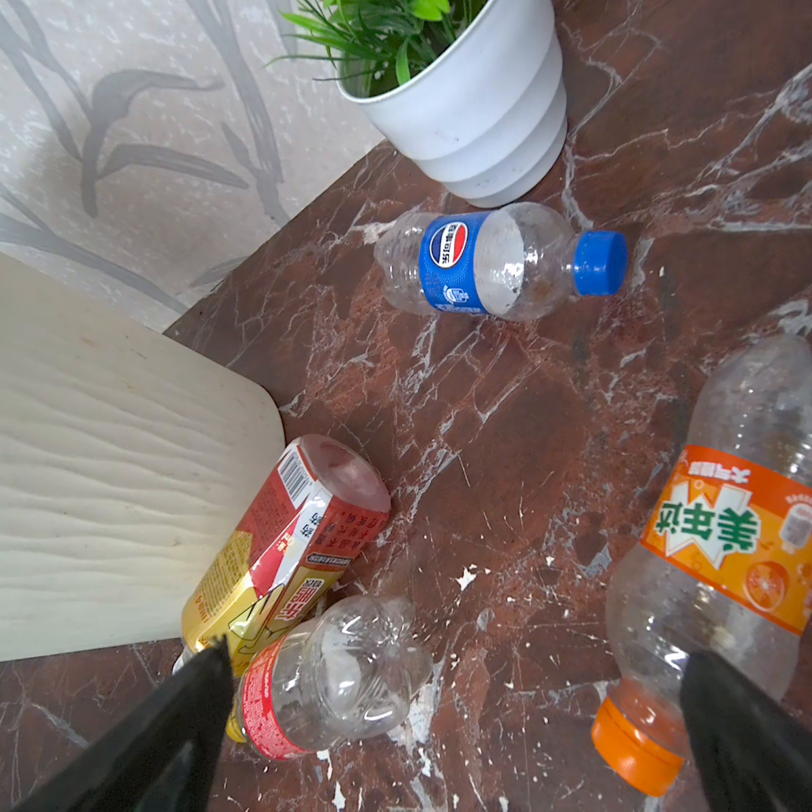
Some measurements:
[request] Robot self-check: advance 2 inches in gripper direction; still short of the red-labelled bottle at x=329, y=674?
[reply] Yes.
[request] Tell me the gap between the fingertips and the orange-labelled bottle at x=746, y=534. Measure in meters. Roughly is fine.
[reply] Approx. 0.11 meters.
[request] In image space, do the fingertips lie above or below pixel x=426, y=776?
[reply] Above.
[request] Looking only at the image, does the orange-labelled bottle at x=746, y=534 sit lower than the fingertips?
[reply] No.
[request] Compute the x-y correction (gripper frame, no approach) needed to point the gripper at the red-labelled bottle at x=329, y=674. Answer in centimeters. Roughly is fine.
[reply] 5 centimeters to the left, 11 centimeters down.
